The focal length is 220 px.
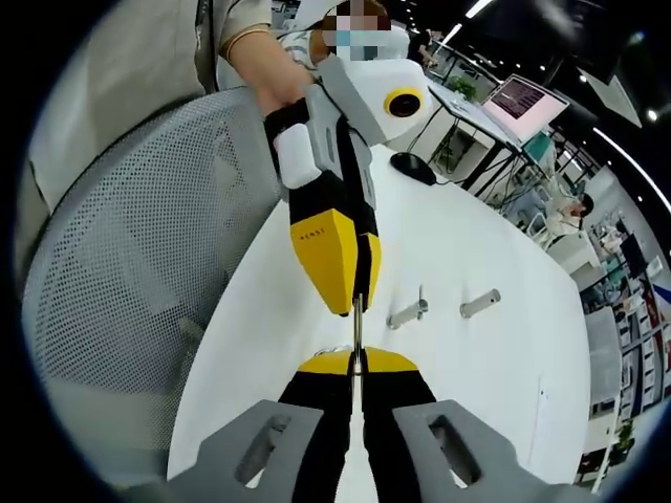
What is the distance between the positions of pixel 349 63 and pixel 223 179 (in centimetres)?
18.3

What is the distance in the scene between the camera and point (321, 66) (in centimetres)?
11.0

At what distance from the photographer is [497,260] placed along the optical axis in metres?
0.398

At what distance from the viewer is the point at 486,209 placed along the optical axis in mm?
503

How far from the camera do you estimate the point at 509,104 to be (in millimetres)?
463

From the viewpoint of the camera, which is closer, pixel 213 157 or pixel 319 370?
pixel 319 370

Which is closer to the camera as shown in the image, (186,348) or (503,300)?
(186,348)

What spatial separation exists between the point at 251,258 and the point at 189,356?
0.564 ft

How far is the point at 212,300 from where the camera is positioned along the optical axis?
24.3 cm

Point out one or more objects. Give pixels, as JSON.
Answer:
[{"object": "thin cotter pin", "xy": [355, 320]}]

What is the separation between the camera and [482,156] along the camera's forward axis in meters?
1.595

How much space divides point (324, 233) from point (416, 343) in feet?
0.684

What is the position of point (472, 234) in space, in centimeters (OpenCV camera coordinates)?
(25.3, -3.7, 40.8)

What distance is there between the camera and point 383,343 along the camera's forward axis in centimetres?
22.9

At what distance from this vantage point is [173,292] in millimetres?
182

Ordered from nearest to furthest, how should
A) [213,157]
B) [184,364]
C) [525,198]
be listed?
[213,157], [184,364], [525,198]

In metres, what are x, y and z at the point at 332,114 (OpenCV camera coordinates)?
(-0.010, -0.084, 0.116)

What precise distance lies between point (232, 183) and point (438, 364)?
330 millimetres
